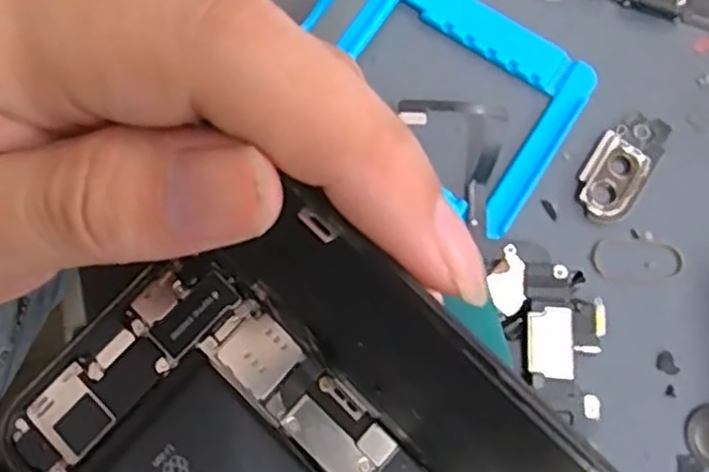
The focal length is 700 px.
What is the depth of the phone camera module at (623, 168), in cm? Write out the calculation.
Opposite edges: (649, 118), (589, 219)
Actual span ≈ 3.4 cm
Span in the image = √((649 - 589)² + (219 - 118)²) = 117 px
Depth = focal length · actual span / span in the image = 700 · 3.4 / 117 = 20.3 cm
